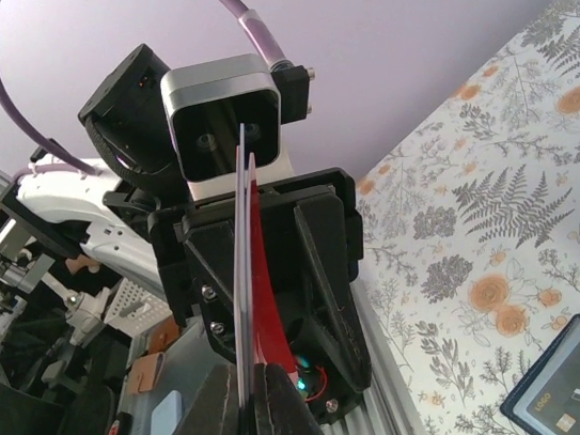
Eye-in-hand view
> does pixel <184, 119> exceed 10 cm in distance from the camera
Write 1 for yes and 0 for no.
1
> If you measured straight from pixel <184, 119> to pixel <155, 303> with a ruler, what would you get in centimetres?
88.5
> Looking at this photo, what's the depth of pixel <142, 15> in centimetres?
64.1
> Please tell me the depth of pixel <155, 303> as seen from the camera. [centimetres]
98.5
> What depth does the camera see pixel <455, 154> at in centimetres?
64.7
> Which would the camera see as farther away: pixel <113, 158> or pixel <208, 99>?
pixel <113, 158>
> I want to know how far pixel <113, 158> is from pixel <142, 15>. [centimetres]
46.6
